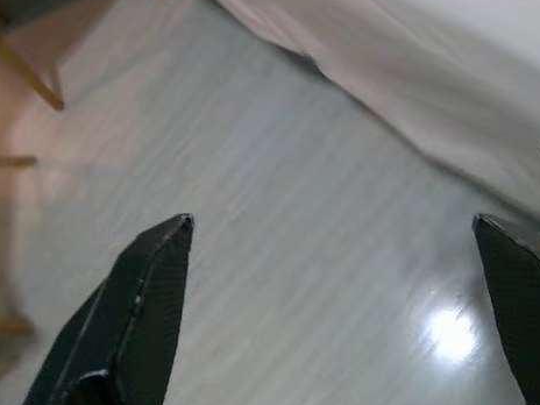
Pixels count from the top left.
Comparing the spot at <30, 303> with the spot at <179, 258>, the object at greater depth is the spot at <30, 303>.
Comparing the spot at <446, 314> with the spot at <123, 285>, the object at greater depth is the spot at <446, 314>.
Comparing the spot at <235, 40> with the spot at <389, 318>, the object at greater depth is the spot at <235, 40>.
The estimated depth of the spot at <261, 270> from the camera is 0.837 m.
